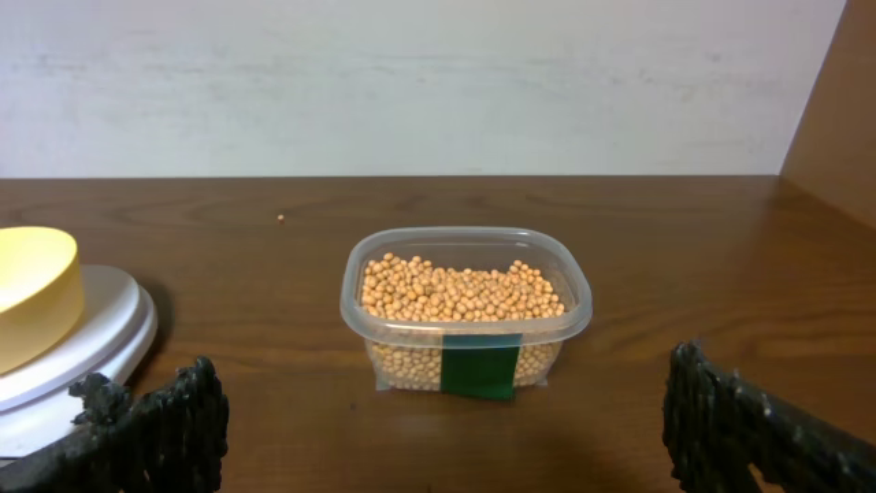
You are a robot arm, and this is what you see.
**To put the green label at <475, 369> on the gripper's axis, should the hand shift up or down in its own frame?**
You'd move down.

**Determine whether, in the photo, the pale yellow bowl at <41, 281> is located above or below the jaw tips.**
In the photo, the pale yellow bowl at <41, 281> is above the jaw tips.

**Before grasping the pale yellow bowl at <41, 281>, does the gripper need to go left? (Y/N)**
Y

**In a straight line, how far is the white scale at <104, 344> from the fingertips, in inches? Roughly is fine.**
Something like 11in.

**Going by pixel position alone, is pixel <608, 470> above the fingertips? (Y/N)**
N.

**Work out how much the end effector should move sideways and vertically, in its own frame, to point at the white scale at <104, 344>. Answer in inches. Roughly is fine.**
The gripper should go 8in left and 4in down.

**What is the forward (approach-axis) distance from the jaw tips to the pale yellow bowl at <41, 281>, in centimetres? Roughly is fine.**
I'd say 16cm.

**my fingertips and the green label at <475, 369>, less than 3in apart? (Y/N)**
N

